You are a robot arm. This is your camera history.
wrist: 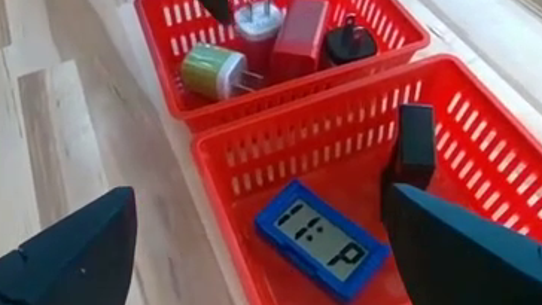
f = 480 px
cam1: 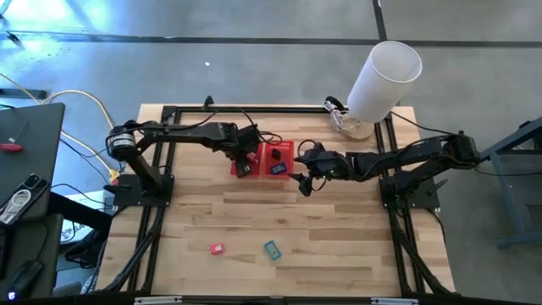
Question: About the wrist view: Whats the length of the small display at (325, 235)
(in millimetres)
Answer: 62 millimetres.

